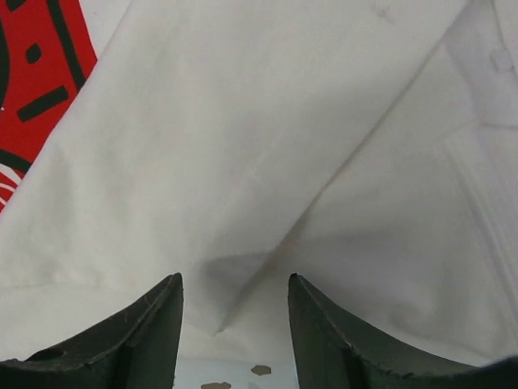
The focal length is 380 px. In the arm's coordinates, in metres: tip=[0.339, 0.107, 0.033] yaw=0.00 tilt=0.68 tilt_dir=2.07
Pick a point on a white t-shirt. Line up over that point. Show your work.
White t-shirt: pixel (343, 143)
Spot straight below the gripper: (252, 267)
Offset right in the image ~ 0.036 m
Offset up in the image ~ 0.054 m
Image right, in the arm's axes = (cos(yaw), sin(yaw)) = (cos(0.00), sin(0.00)) = (1.000, 0.000)
Image up, in the arm's axes = (-sin(yaw), cos(yaw)) = (0.000, 1.000)
Move = offset right * image right + offset up * image up = 0.036 * (1.000, 0.000) + 0.054 * (0.000, 1.000) = (0.036, 0.054) m
Goal = tip + move = (0.339, 0.107) + (0.036, 0.054) = (0.375, 0.161) m
Length of the move = sqrt(0.036**2 + 0.054**2) = 0.065 m
Already lined up (within 0.02 m)? 0.065 >= 0.02, so no
